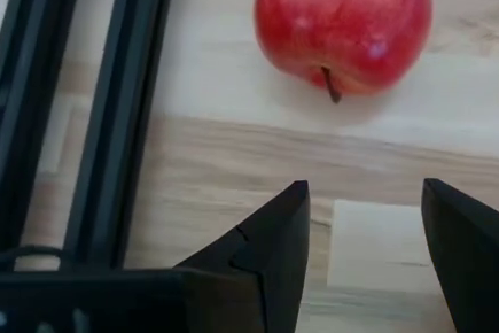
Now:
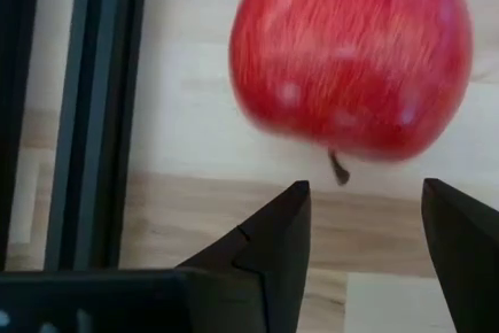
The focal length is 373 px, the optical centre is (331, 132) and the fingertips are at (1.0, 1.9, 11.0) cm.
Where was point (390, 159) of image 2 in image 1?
[372, 83]
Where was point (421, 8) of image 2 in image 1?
out of view
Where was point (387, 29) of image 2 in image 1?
out of view
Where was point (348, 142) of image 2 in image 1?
[342, 64]
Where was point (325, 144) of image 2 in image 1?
[325, 61]
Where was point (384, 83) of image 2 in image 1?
[370, 20]
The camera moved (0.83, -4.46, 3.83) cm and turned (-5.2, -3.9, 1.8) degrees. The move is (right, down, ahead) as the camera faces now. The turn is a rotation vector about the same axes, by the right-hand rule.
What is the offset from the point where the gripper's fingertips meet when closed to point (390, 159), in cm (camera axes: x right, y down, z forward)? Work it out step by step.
Match in image 1: (372, 83)
Lens distortion: small
Without the rotation = (372, 83) rotated by (5.2, 3.9, -1.8) degrees = (397, 46)
Disparity in y = 46 − 159 = -113 px
Pixels from centre = 46 − 132 = -86 px
Depth = (focal length × move down − pixels from centre × move ahead) ÷ disparity = (373 × (-4.46) − (-86) × 3.83) ÷ (-113) = (-1663.58 − (-329.38)) ÷ (-113) = -1334.2 ÷ (-113) = 11.8 cm
Right of the camera = (x − centre x) × depth ÷ focal length = (390 − 331) × 11.8 ÷ 373 = 1.9 cm
Down from the camera = (y − centre y) × depth ÷ focal length = (159 − 132) × 11.8 ÷ 373 = 0.9 cm
From the fingertips = (right, down, depth) − fingertips = (1.9, 0.9, 11.8) − (1.0, 1.9, 11.0) = (0.9, -1.0, 0.8) cm
Is that point where the fingertips would close? maybe
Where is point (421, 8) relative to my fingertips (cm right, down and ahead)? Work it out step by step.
Match in image 1: out of view, so can't triangulate
Estimated depth ≈ 9.8 cm
Right of the camera = (x − centre x) × depth ÷ focal length = (421 − 331) × 9.8 ÷ 373 = 2.4 cm
Down from the camera = (y − centre y) × depth ÷ focal length = (8 − 132) × 9.8 ÷ 373 = -3.3 cm
From the fingertips = (right, down, depth) − fingertips = (2.4, -3.3, 9.8) − (1.0, 1.9, 11.0) = (1.4, -5.2, -1.2) cm
Is that point where the fingertips would close? no
